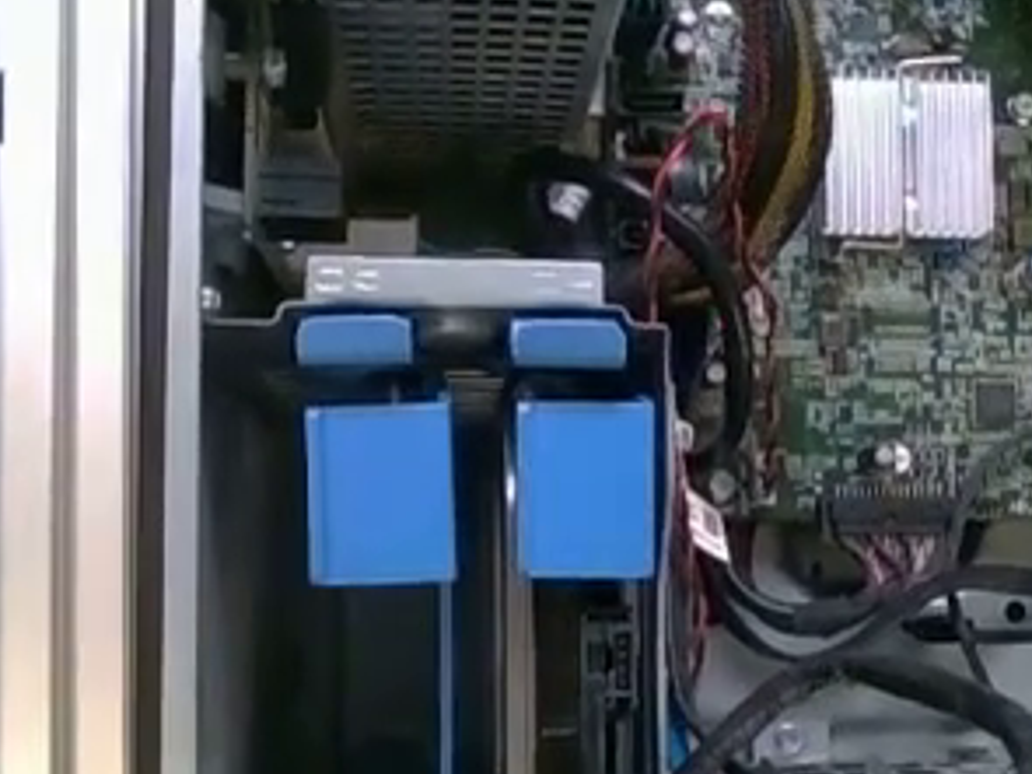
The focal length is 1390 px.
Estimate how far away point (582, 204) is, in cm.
29.2
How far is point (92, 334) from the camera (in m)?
0.358
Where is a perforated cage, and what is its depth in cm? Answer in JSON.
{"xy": [474, 19], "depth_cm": 23.9}
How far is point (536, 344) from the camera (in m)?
0.201
